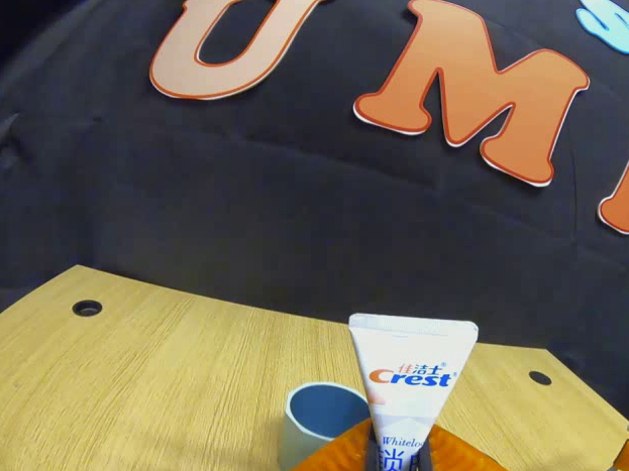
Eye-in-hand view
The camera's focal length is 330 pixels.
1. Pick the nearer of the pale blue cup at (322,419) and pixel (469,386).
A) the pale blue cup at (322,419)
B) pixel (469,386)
A) the pale blue cup at (322,419)
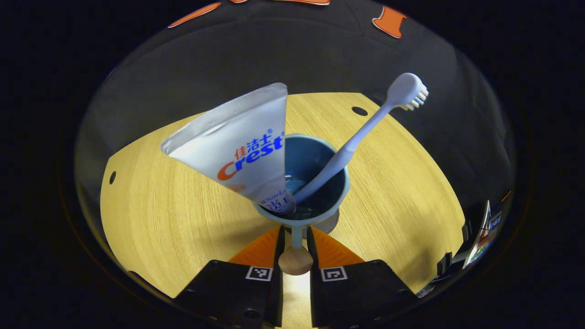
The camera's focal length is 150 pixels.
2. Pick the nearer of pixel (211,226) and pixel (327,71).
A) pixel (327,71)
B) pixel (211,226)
B) pixel (211,226)
